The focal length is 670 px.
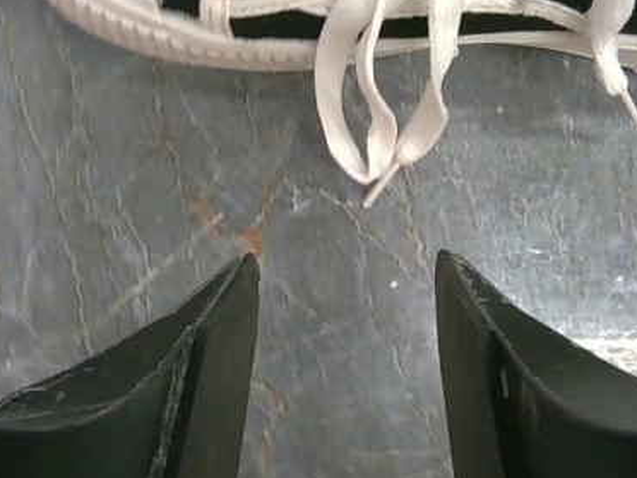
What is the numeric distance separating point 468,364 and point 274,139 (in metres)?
0.116

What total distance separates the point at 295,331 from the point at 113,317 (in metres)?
0.056

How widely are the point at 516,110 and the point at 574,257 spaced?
0.049 metres

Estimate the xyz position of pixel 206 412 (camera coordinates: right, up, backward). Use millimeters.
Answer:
(-16, -25, -99)

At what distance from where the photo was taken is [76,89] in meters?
0.209

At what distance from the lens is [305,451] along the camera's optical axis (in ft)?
0.700

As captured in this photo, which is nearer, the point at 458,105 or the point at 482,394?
the point at 482,394

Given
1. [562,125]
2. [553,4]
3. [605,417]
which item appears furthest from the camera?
[562,125]

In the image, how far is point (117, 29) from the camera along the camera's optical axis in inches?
7.14

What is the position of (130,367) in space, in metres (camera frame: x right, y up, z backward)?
(-0.024, -0.016, -0.089)

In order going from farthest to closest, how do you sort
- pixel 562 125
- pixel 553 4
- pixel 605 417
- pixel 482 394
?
pixel 562 125, pixel 553 4, pixel 482 394, pixel 605 417

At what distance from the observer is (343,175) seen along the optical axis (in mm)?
208

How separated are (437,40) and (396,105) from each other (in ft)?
0.197

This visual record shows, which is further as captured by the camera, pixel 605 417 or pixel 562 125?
pixel 562 125

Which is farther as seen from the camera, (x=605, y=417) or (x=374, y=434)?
(x=374, y=434)

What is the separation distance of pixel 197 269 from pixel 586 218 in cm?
12.2

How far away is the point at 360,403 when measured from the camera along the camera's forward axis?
0.695 ft

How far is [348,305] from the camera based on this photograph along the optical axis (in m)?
0.210

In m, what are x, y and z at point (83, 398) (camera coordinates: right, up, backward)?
(-0.026, -0.017, -0.076)

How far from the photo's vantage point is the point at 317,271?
0.210m

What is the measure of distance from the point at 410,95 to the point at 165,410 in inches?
5.89

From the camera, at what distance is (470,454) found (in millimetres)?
110

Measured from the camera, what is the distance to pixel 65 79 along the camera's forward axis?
209mm
